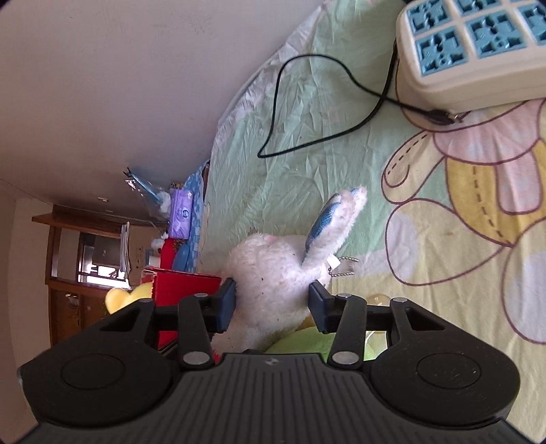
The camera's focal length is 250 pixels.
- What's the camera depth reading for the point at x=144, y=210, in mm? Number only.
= 1818
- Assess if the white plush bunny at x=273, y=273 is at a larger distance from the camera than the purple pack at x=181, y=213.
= Nope.
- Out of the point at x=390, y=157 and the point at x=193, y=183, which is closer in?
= point at x=390, y=157
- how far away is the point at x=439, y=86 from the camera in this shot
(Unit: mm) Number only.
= 104
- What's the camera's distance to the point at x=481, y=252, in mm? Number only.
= 102
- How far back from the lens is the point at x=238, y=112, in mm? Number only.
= 470
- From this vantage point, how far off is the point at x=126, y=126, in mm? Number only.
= 644
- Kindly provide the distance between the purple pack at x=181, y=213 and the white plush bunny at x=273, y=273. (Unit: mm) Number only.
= 667
